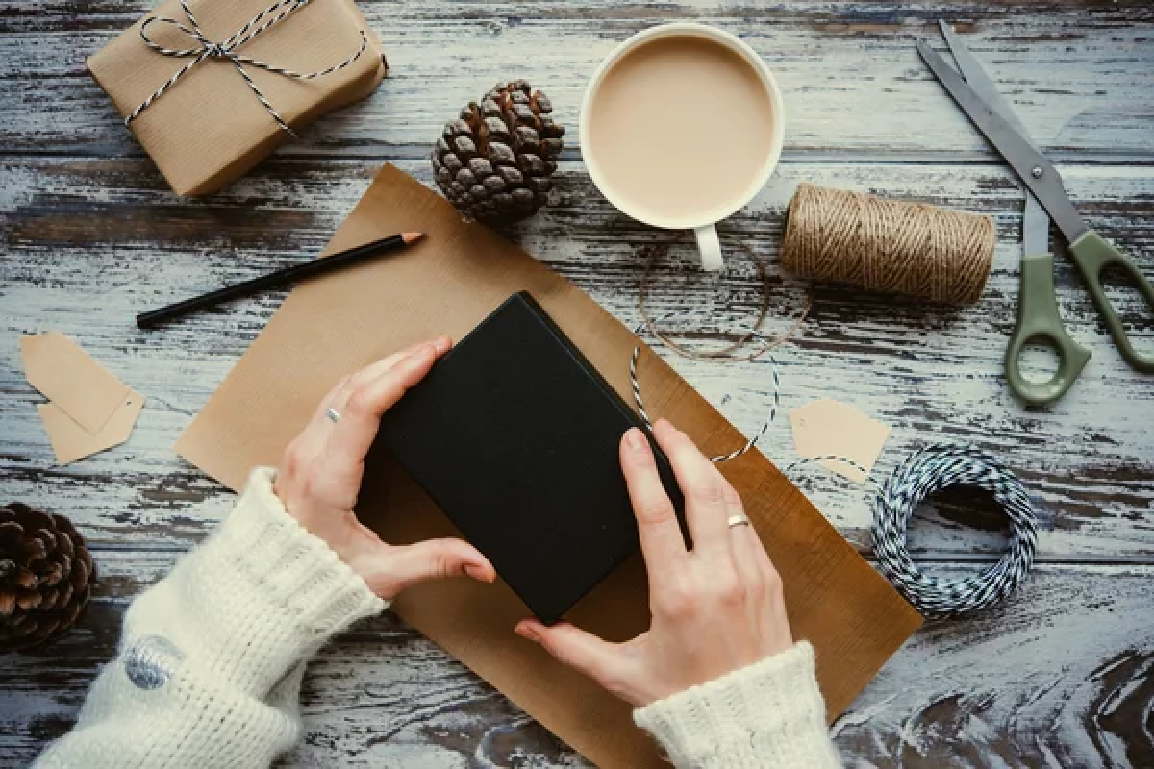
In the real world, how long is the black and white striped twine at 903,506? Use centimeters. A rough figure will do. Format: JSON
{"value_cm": 23}
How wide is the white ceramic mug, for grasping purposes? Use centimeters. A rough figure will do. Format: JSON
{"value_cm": 10}
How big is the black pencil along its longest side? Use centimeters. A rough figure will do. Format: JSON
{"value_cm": 16}
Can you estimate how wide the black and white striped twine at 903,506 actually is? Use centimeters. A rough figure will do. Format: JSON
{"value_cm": 8}
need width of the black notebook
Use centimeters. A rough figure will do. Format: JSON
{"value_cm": 11}
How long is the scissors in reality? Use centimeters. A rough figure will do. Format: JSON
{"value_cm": 19}
